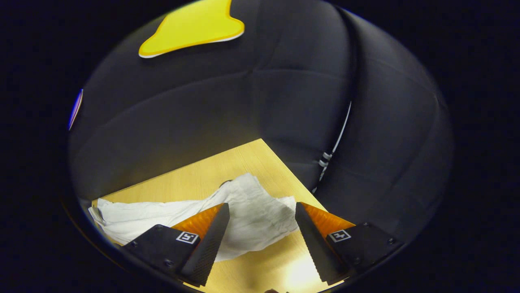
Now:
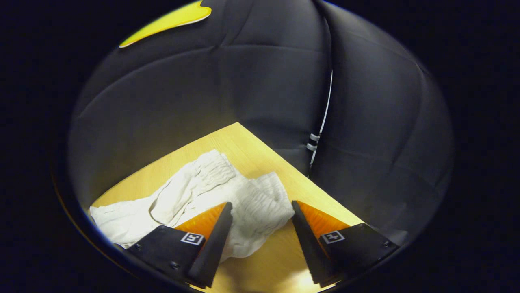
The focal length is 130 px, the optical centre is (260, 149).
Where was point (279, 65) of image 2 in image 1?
[305, 89]
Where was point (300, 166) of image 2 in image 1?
[310, 179]
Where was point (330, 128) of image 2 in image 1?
[341, 149]
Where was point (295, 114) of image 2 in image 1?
[313, 134]
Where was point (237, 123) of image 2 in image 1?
[260, 139]
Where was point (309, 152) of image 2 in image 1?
[320, 168]
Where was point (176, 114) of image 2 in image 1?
[207, 129]
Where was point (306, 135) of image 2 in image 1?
[320, 153]
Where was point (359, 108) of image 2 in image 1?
[370, 136]
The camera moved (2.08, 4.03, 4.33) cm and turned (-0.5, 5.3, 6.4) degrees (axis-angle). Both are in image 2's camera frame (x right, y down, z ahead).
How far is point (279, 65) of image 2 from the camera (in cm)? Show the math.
Match in image 1: (305, 89)
Lens distortion: too large to triangulate
Depth ≈ 23.4 cm
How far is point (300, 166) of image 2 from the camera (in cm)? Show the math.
Match in image 1: (310, 179)
Lens distortion: too large to triangulate
Depth ≈ 46.2 cm
